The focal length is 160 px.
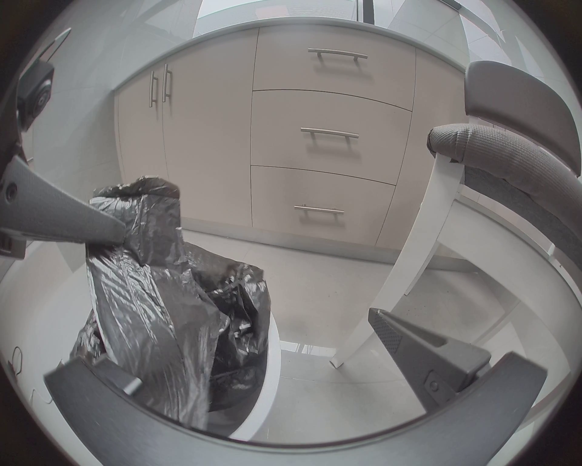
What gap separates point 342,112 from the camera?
1.119ft

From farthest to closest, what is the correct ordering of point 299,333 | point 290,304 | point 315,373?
point 290,304, point 299,333, point 315,373

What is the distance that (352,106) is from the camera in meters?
0.327

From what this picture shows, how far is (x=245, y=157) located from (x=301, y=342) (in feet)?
1.777

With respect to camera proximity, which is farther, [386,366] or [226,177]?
[226,177]

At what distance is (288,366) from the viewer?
0.944 ft

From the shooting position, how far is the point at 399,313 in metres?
0.409

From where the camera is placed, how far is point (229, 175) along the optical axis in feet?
1.587

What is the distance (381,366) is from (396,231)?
0.419m

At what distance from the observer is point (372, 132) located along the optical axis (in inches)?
13.90

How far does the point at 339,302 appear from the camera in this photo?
452 millimetres

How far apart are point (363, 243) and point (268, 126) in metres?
0.493

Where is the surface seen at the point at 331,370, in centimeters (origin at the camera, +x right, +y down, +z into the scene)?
(9.2, 31.0, 28.0)

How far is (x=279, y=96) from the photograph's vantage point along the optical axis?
343mm

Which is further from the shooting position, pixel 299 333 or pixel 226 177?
pixel 226 177

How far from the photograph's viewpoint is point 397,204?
0.441m

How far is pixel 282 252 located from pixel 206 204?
0.362 m

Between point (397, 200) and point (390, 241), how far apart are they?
6.13 inches

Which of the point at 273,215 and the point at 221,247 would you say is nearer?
the point at 273,215

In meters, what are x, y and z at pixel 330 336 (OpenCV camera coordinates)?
(0.102, 0.266, 0.355)

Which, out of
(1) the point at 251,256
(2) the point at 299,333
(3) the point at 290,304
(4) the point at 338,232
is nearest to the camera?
(2) the point at 299,333

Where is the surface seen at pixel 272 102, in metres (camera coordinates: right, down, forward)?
(-0.052, -0.362, 0.353)

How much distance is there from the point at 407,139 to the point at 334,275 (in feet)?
1.636
